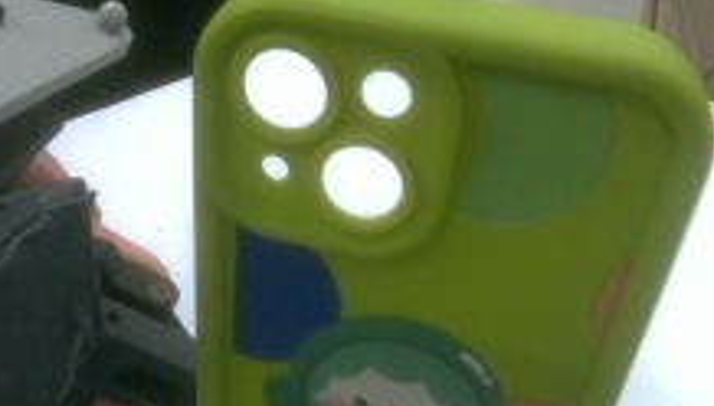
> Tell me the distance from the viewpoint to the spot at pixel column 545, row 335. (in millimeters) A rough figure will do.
93 mm
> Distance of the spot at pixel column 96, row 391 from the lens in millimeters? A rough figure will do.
169 mm
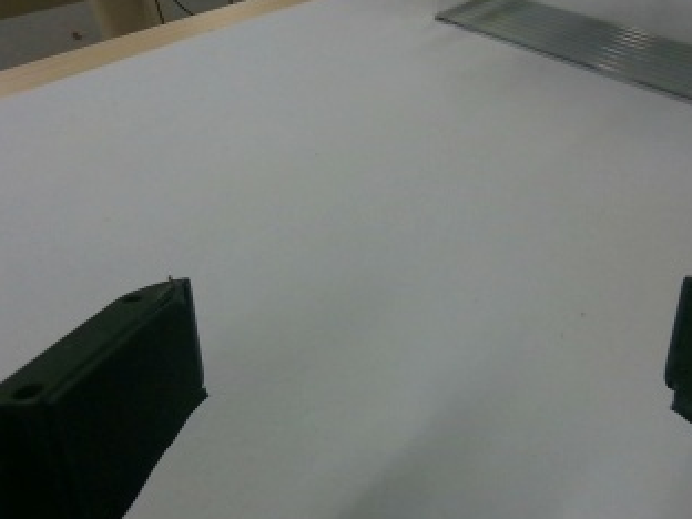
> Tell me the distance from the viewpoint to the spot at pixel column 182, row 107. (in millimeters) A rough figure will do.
315 mm
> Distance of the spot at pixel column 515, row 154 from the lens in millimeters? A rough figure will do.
270 mm
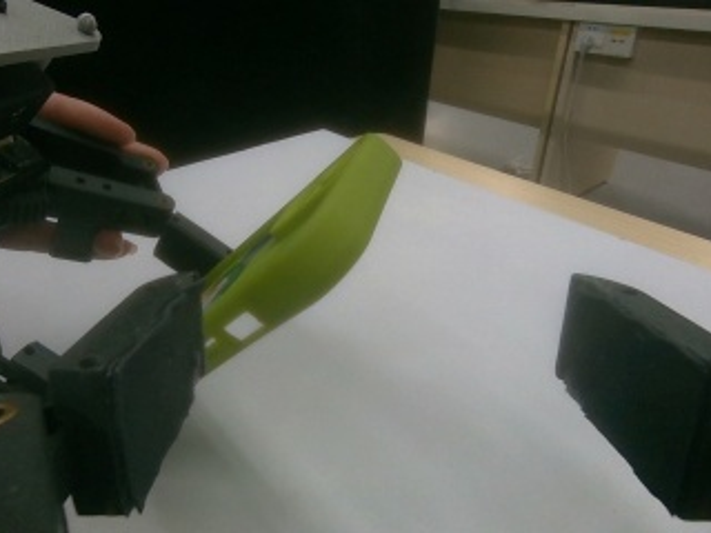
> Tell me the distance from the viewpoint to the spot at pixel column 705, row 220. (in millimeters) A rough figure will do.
1872 mm
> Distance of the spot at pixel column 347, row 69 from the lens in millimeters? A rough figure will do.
1529 mm
